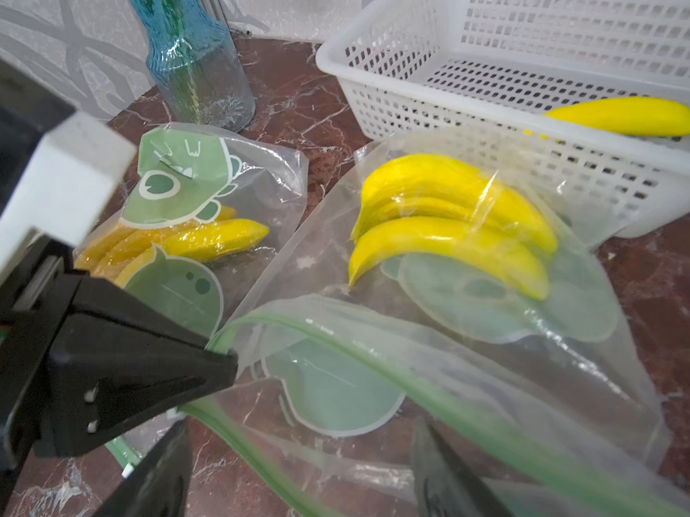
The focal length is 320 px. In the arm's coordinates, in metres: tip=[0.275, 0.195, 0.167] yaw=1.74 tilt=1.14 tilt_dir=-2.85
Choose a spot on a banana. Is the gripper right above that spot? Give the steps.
Banana: pixel (438, 178)
Where the gripper would land: (364, 481)
Gap right in the picture ≈ 0.090 m
Gap up in the picture ≈ 0.186 m
Picture right, in the arm's axes = (cos(yaw), sin(yaw)) = (cos(1.74), sin(1.74)) = (-0.168, 0.986)
Picture up, in the arm's axes = (-sin(yaw), cos(yaw)) = (-0.986, -0.168)
Move = gap right · picture right + gap up · picture up = 0.090 · (-0.168, 0.986) + 0.186 · (-0.986, -0.168) = (-0.199, 0.057) m
New position = tip + move = (0.275, 0.195) + (-0.199, 0.057) = (0.076, 0.252) m
Distance to move = √((-0.199)² + 0.057²) = 0.207 m
Lined up (within 0.02 m)? 0.207 ≥ 0.02, so no
